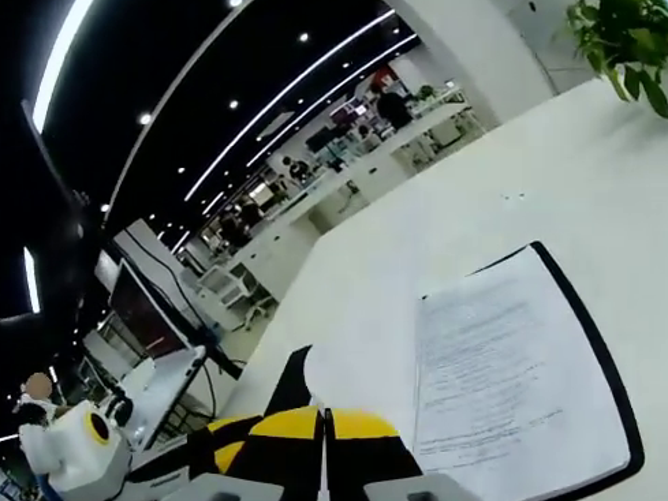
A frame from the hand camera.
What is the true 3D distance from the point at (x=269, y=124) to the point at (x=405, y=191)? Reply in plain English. Roughly 5564 mm.
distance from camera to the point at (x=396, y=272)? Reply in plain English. Close to 543 mm.
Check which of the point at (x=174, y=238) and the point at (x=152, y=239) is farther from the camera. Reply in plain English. The point at (x=174, y=238) is the farther one.
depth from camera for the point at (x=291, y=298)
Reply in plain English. The point at (x=291, y=298) sits about 836 mm away.
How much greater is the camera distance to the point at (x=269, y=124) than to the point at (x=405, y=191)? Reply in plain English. The gap is 4711 mm.
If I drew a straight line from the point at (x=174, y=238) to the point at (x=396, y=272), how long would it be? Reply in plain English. 5600 mm or so.
